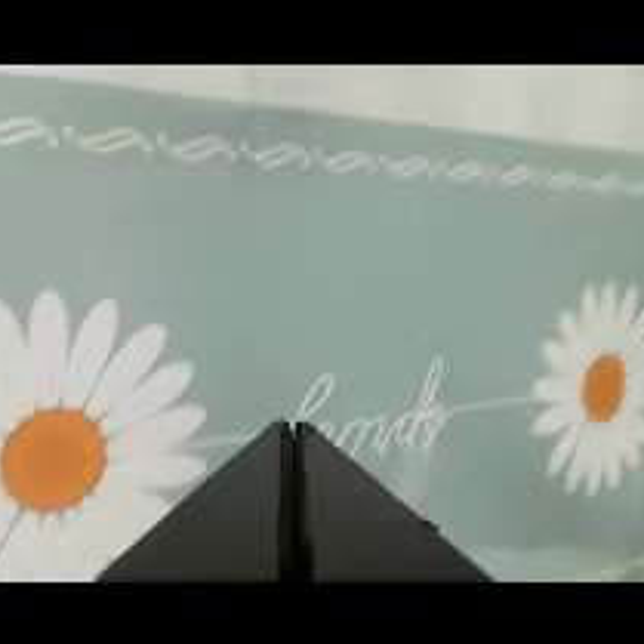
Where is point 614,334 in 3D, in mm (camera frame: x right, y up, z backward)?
(173, -7, -440)

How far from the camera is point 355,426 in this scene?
342 millimetres

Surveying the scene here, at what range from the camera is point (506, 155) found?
383mm

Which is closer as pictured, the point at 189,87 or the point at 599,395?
the point at 189,87

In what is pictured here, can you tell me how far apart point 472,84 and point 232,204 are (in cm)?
14.6

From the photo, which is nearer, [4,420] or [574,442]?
[4,420]

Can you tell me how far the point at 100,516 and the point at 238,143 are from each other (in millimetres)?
157

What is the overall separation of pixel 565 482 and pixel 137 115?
30.6 centimetres

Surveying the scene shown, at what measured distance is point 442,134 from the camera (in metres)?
0.359

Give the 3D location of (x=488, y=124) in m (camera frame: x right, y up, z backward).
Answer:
(0.083, 0.099, -0.375)

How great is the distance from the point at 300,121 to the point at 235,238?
59 millimetres

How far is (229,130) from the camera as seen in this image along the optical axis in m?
0.299

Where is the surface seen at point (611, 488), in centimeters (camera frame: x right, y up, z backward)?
(17.4, -10.0, -44.7)

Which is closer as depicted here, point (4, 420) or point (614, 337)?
point (4, 420)

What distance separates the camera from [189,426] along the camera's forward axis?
0.972 ft

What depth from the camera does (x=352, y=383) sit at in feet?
1.114

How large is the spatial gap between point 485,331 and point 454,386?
3.4 cm

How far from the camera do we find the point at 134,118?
0.278 metres

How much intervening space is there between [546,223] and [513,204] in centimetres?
2.8

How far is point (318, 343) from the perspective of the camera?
328 mm

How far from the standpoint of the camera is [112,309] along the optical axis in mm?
277
